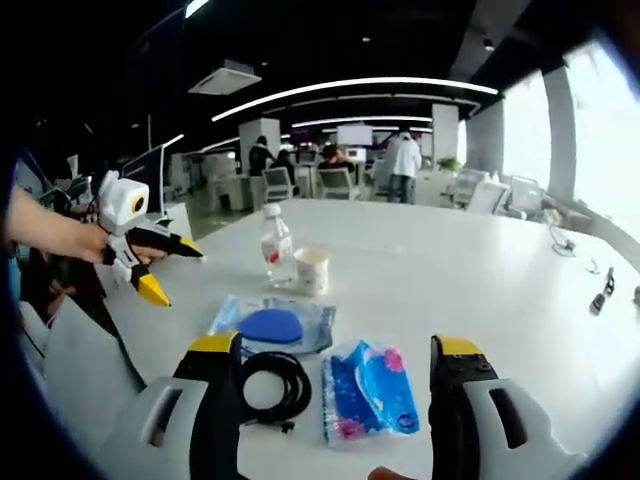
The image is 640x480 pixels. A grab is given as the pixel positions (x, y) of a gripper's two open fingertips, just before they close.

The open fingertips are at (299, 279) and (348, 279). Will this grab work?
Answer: No

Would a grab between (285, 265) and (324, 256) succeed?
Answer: No

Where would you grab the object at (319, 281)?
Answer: [[294, 277], [335, 265]]

